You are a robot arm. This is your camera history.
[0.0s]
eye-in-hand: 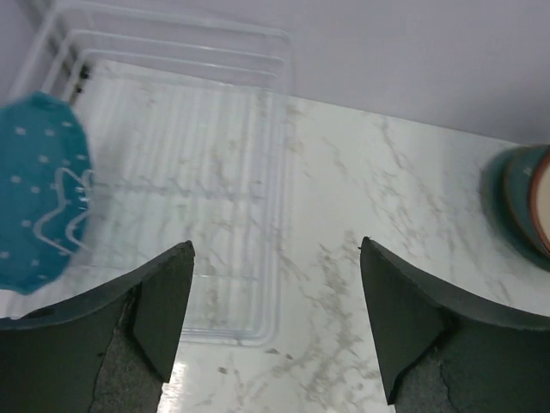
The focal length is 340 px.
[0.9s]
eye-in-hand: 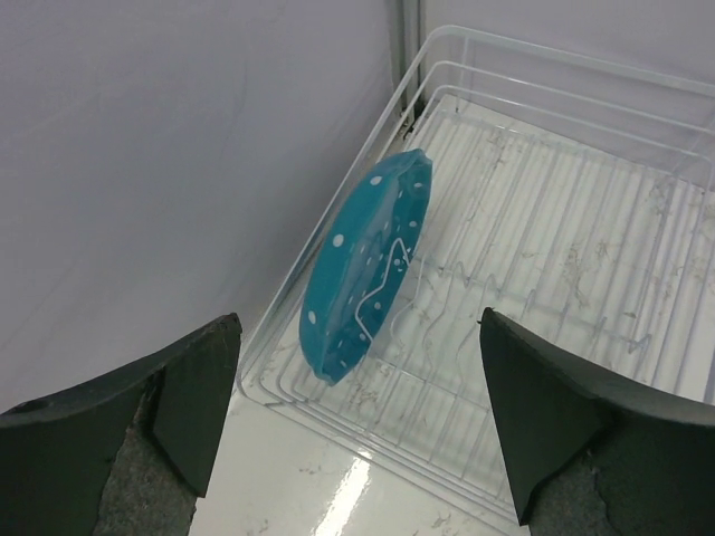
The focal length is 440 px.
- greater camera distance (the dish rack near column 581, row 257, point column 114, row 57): The dish rack near column 581, row 257.
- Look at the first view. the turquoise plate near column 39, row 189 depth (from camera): 0.339m.
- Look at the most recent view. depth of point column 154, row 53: 0.253m.
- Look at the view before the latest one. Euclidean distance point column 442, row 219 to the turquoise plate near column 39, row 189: 0.519m.
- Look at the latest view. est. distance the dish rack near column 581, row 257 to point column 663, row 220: 0.097m.
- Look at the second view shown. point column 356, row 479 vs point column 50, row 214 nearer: Point column 50, row 214.
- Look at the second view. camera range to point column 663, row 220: 0.451m.
